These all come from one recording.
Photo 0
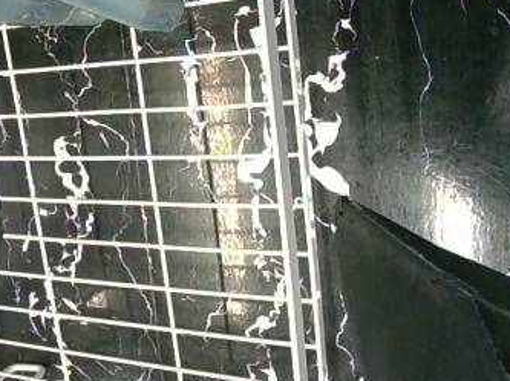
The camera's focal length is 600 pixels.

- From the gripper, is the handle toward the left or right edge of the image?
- Left
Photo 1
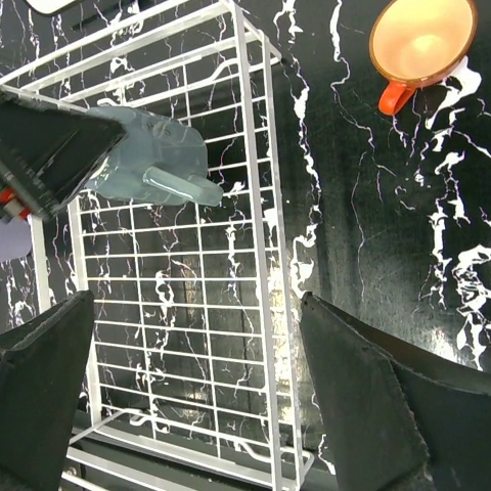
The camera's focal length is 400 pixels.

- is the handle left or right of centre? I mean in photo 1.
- Right
